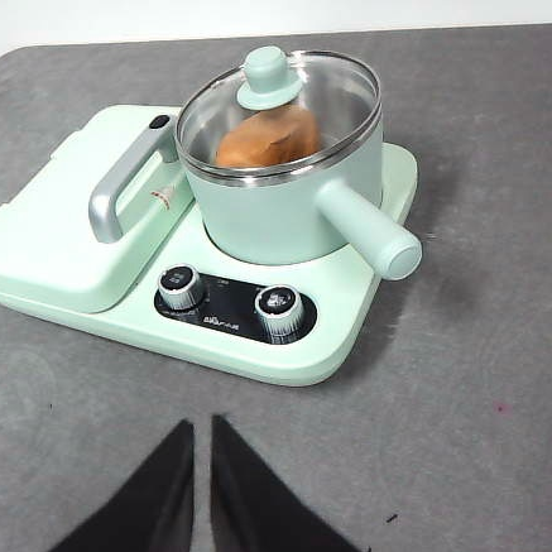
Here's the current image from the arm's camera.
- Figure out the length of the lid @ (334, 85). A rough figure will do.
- 6 in
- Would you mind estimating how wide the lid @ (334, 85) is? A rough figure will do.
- 4 in
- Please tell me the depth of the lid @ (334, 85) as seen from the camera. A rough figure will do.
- 18 in
